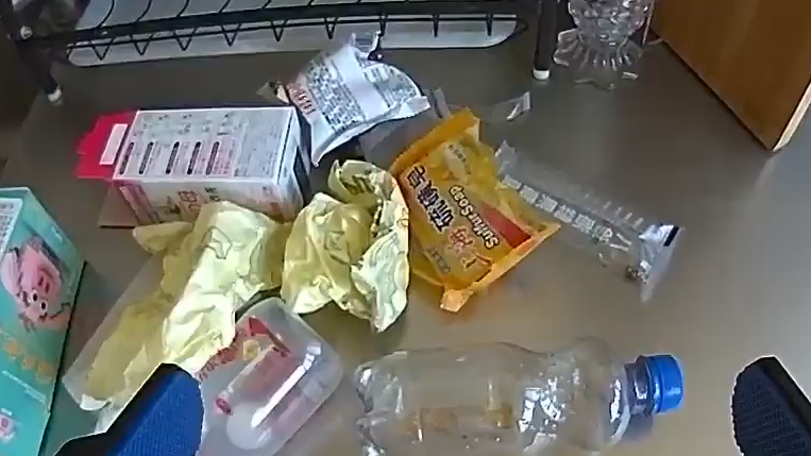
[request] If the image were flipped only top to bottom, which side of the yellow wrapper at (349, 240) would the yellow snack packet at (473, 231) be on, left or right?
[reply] right
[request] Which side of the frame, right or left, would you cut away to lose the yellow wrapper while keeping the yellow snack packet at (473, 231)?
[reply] left
